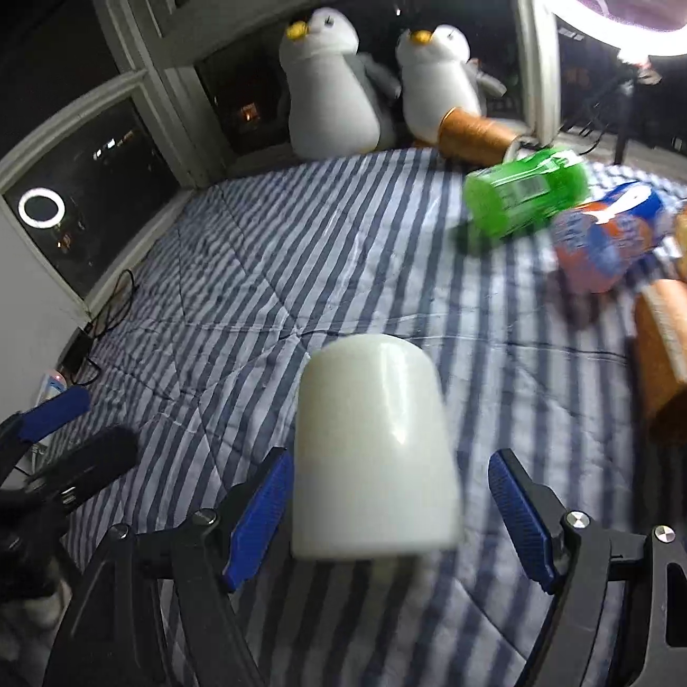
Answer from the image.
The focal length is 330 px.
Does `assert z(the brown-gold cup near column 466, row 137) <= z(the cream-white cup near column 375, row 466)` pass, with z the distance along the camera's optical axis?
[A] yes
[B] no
B
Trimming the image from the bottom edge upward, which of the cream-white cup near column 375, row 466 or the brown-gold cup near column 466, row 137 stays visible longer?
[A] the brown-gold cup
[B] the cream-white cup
A
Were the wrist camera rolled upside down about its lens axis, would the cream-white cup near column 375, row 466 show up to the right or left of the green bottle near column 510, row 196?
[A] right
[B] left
A
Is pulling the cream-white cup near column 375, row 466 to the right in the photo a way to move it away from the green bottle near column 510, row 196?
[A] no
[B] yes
A
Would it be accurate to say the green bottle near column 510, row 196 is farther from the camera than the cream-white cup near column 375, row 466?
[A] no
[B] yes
B
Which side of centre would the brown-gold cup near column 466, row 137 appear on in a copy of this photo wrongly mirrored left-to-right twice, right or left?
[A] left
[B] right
B
